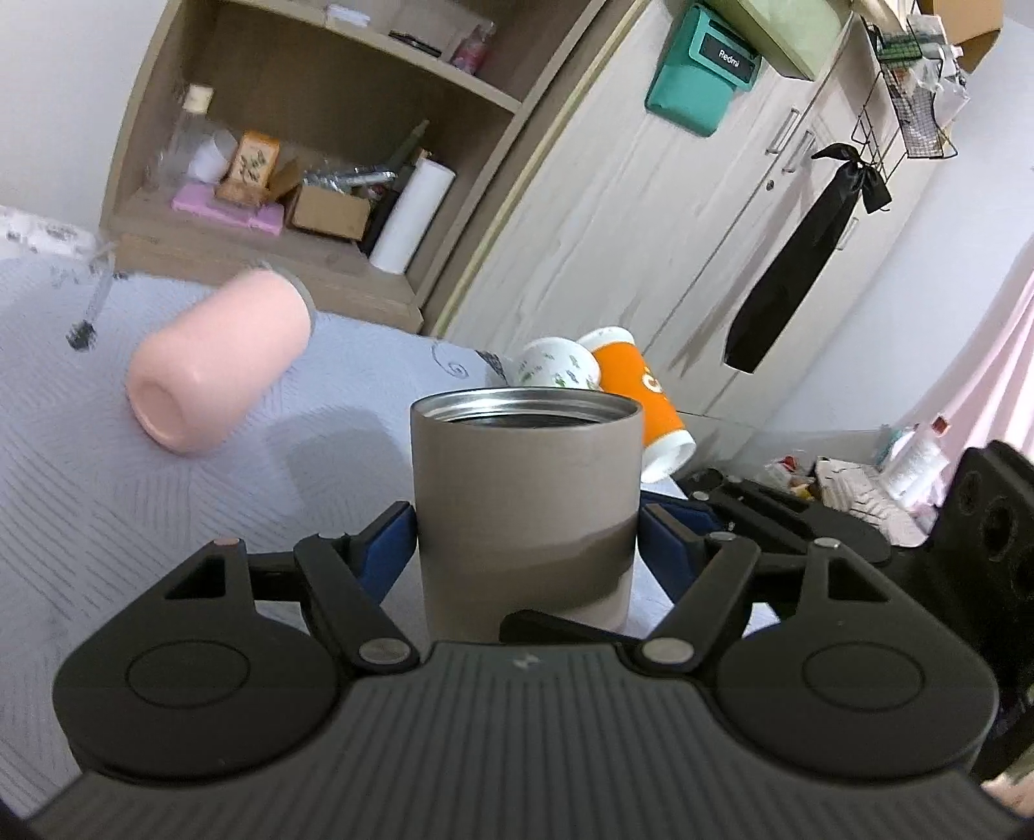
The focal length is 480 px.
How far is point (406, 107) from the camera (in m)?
0.709
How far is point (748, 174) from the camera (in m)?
0.673
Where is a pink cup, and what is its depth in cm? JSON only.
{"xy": [220, 368], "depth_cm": 17.7}
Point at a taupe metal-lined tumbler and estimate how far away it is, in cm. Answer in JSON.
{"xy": [527, 497], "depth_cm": 11.2}
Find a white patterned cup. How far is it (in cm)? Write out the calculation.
Position in the image: (559, 365)
Edge pixels: (514, 360), (598, 364)
Span in the image = sqrt((598 - 514)^2 + (364 - 360)^2) = 84 px
Actual span ≈ 6.8 cm
Distance from the camera = focal length * actual span / span in the image = 480 * 6.8 / 84 = 38.9 cm
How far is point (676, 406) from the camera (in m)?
1.061
